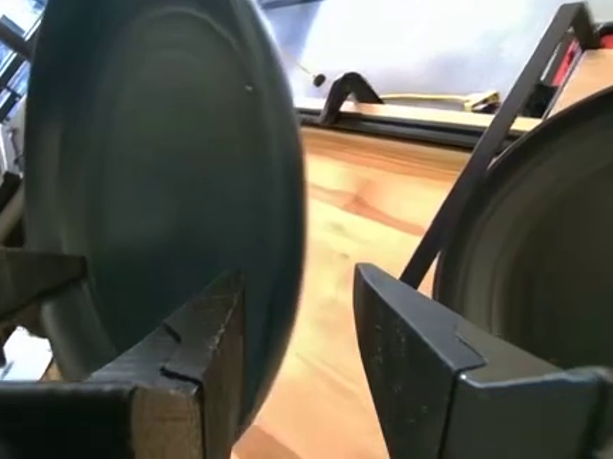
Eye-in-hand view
Estimate how much forward motion is left before the fingertips draw even with the thin black shelf post seen at (502, 137). (Unit: millimeters)
=> 120
Distance and direction, both horizontal and vertical, from the gripper's aim to the thin black shelf post seen at (502, 137) in millimeters? Positive means right and down.
=> [107, -10]
